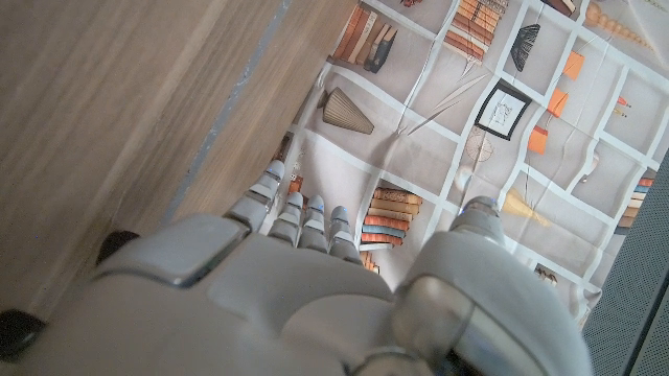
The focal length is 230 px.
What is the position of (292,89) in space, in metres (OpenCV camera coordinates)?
(-0.079, -0.169, 0.397)

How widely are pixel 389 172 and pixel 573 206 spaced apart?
0.473m

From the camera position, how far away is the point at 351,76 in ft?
1.663

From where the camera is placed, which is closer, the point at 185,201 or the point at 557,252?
the point at 185,201

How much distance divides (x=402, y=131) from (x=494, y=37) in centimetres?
30.1

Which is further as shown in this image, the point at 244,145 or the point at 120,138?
the point at 244,145

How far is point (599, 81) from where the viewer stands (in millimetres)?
571

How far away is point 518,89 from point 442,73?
189mm

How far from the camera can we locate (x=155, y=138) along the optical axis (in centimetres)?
16.8

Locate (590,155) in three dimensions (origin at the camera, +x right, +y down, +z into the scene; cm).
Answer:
(61.5, -9.2, 56.9)

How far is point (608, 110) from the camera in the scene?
574 millimetres

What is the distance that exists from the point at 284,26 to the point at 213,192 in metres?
0.206

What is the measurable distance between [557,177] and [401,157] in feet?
1.277

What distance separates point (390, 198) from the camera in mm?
525

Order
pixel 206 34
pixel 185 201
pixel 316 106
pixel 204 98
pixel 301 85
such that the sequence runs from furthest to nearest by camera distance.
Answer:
1. pixel 316 106
2. pixel 301 85
3. pixel 185 201
4. pixel 204 98
5. pixel 206 34

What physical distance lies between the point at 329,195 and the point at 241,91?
294 millimetres

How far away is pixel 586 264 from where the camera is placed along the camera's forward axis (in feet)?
1.924

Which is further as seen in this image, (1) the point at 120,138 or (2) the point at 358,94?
(2) the point at 358,94

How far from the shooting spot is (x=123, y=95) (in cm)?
13.1

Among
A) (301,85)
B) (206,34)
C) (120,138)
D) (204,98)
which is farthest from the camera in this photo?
(301,85)

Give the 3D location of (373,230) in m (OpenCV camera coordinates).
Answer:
(0.082, 0.074, 0.540)

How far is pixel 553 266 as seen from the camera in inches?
22.87

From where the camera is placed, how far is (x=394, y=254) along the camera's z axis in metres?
0.538
